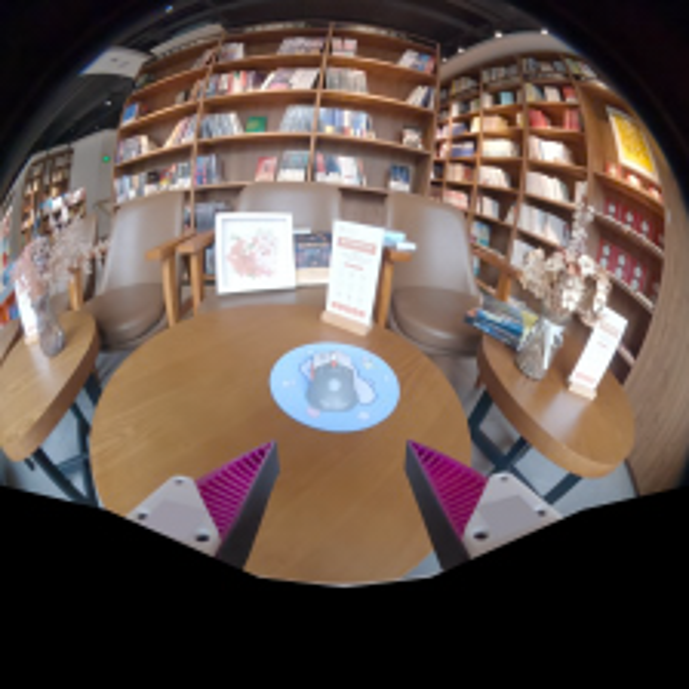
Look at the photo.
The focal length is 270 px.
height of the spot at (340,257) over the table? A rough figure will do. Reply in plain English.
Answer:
The spot at (340,257) is 143 mm above the table.
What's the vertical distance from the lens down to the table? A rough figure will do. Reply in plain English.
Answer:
The camera is 280 mm above the table.
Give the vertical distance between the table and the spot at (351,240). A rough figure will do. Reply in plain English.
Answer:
Measured up from the table, the spot at (351,240) is at 180 mm.
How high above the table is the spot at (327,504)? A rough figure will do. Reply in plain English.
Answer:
Measured up from the table, the spot at (327,504) is at 0 mm.
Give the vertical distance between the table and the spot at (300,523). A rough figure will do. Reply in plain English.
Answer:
Measured up from the table, the spot at (300,523) is at 0 mm.
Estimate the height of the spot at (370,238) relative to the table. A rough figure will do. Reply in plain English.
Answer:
Relative to the table, the height of the spot at (370,238) is 193 mm.
